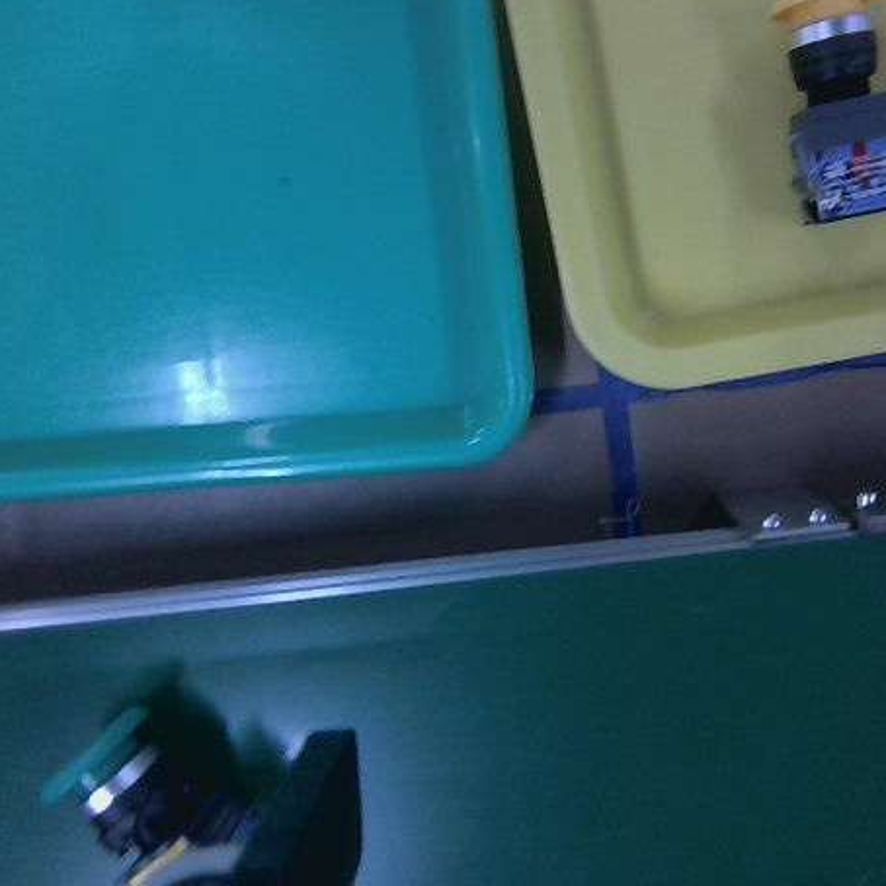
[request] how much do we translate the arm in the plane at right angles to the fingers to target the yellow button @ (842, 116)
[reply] 8.0 centimetres to the right; 14.1 centimetres up
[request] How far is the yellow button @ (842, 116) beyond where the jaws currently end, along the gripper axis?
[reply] 15.5 centimetres
